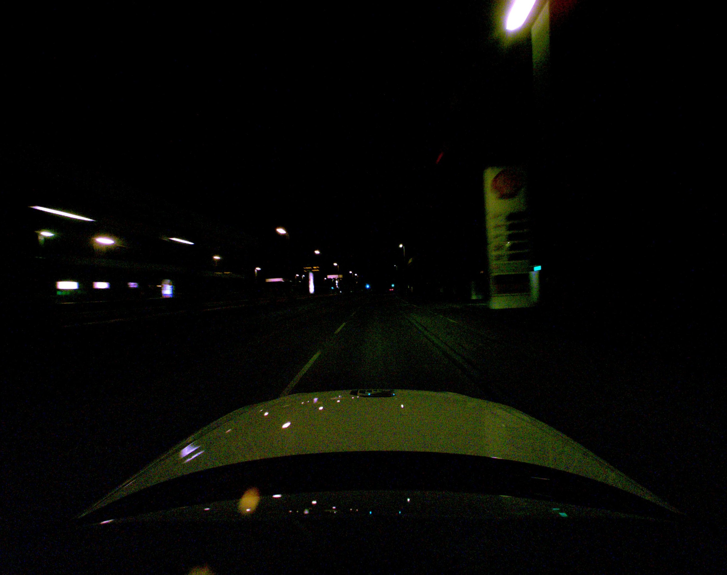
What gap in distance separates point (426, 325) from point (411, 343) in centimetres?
261

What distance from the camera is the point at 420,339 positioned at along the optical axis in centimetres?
797

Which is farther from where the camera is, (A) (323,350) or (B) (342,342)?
(B) (342,342)

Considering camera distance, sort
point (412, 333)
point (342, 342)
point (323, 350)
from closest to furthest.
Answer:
point (323, 350) < point (342, 342) < point (412, 333)

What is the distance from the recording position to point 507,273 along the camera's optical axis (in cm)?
1119

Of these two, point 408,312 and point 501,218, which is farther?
point 408,312

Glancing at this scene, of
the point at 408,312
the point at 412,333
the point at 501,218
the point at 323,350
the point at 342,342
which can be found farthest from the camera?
the point at 408,312

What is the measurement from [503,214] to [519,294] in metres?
3.28

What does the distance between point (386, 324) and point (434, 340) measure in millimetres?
4261

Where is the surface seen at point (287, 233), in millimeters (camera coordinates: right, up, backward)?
(-4802, 3091, -16200)

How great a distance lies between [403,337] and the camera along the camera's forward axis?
8.26 meters

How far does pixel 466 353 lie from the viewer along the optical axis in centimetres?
555

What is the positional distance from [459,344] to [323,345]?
360cm

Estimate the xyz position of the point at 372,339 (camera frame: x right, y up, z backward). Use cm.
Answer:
(10, -159, -820)

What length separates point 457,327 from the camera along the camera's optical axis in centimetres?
881

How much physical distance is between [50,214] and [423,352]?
7112 mm

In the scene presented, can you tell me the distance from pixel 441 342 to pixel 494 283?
225 inches

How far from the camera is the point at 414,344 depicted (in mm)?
7221

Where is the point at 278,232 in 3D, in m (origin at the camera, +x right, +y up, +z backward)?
(-5.31, 3.12, -15.97)

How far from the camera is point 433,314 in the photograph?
13006mm

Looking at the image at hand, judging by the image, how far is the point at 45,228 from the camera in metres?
4.23

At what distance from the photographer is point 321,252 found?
2687 cm

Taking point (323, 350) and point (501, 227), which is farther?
point (501, 227)
